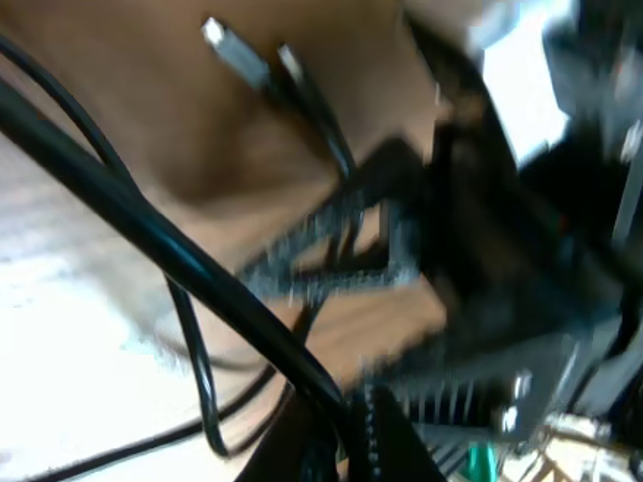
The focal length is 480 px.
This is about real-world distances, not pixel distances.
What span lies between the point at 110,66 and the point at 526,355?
0.156m

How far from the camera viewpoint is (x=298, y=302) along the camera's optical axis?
0.814 ft

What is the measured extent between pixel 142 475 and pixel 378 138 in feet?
0.652

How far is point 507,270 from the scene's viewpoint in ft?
0.416

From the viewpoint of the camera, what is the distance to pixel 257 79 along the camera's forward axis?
19.9 centimetres

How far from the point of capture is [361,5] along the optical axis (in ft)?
0.725

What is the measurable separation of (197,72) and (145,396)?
0.136 metres

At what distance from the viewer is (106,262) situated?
18.1 cm

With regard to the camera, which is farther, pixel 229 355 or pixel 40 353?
pixel 229 355

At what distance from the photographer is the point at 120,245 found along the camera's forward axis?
0.182 m

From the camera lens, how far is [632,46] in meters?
0.091

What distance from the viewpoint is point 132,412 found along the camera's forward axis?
205 millimetres

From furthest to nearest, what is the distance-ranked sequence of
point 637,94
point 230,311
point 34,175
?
1. point 34,175
2. point 637,94
3. point 230,311

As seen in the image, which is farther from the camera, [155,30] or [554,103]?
[155,30]

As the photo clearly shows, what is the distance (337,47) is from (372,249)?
96 mm

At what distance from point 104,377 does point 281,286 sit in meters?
0.081

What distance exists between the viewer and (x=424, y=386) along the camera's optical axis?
0.385 ft

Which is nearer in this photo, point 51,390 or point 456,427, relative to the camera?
point 456,427

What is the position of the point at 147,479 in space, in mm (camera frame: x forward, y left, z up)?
(220, 80, -109)

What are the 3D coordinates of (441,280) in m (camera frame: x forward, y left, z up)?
(0.183, -0.047, -0.015)

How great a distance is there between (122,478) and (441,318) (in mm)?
224

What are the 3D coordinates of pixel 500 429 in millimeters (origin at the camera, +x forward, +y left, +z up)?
(138, -53, -56)

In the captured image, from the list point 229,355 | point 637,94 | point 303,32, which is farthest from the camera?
point 229,355
